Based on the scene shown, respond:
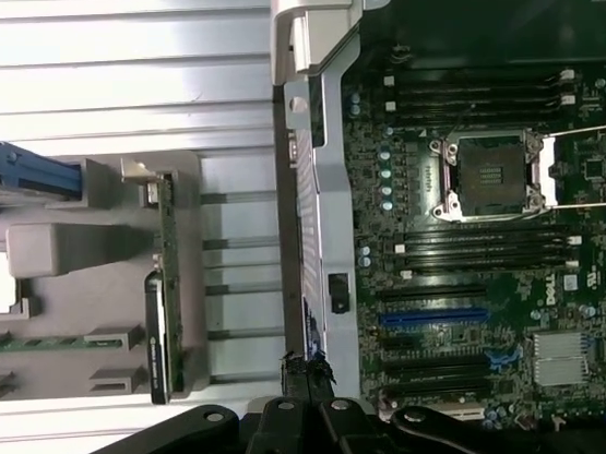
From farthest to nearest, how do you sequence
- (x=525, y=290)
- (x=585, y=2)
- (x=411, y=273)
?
(x=525, y=290), (x=411, y=273), (x=585, y=2)

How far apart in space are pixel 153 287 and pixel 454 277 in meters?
0.243

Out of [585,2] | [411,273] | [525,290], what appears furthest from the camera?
[525,290]

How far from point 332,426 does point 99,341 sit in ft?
0.985

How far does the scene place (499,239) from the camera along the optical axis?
1.207 ft

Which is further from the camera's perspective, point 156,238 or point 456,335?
point 456,335

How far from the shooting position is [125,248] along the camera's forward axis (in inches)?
14.17

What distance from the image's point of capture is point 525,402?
37.3cm

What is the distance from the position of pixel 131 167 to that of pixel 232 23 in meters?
0.194

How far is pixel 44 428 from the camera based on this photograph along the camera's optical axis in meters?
0.362

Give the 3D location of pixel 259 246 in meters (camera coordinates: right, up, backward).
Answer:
(-0.039, -0.017, -0.377)

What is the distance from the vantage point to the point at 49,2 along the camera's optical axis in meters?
0.366

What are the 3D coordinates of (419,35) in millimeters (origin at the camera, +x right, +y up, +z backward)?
(79, 129, -297)

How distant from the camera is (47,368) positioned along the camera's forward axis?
0.355 meters

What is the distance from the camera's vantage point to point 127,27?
36.9 cm

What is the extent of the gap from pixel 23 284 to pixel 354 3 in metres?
0.339

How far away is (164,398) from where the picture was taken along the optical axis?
0.295 metres

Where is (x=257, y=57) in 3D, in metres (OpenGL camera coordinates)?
(-0.040, 0.147, -0.376)

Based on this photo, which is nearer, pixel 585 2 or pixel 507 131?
pixel 585 2

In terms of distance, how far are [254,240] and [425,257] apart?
0.146m

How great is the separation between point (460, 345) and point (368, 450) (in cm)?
31.5

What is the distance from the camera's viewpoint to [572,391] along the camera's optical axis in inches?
14.79

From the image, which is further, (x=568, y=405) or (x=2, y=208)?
(x=568, y=405)
